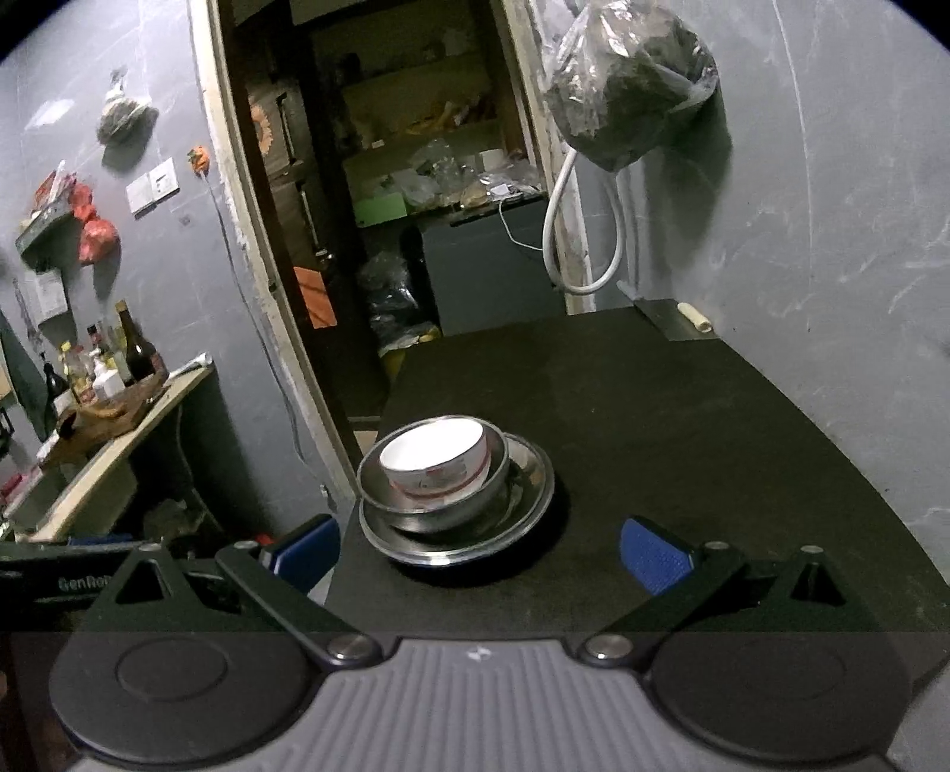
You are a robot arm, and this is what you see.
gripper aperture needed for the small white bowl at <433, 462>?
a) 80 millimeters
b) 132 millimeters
a
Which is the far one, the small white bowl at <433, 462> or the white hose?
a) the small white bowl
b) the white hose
b
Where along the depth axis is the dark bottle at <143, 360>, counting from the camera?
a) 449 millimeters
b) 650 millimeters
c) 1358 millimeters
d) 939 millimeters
d
